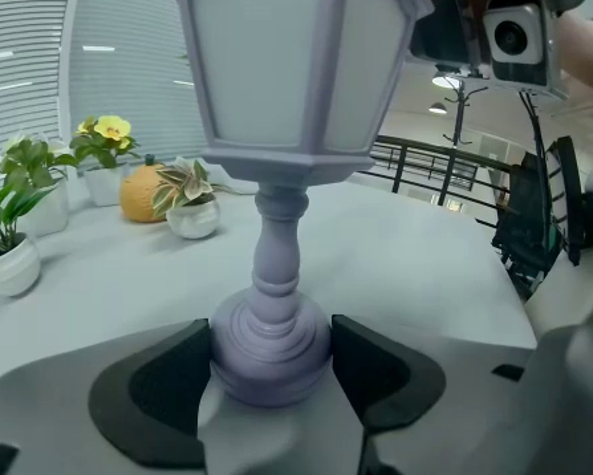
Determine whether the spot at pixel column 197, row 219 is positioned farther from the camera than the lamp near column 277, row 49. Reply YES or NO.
YES
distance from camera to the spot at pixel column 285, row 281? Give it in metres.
0.079 m
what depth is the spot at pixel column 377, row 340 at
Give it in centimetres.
6.8 cm
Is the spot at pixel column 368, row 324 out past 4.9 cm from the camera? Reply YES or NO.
YES
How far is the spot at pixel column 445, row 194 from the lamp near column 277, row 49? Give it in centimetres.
198.4 cm
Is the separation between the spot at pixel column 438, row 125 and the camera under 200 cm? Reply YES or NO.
NO
